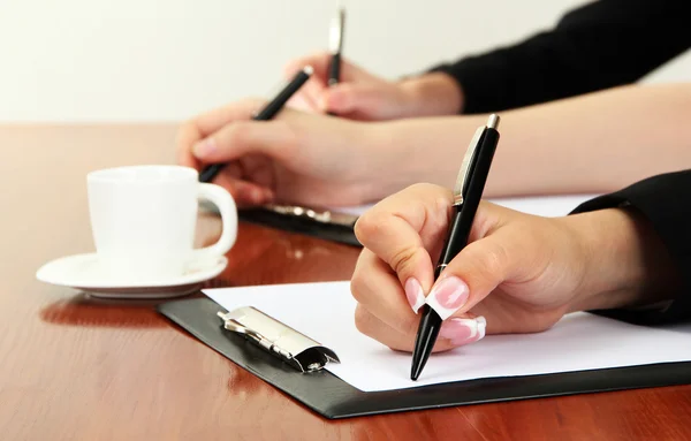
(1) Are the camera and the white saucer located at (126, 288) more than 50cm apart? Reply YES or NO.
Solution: YES
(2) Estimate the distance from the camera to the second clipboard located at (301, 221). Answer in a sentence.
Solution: From the viewpoint of this photo, the second clipboard located at (301, 221) is 120.1cm away.
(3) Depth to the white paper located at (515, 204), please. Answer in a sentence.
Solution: Measured from the camera, the white paper located at (515, 204) is 121.0cm away.
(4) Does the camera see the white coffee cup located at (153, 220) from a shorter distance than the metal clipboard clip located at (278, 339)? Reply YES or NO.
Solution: NO
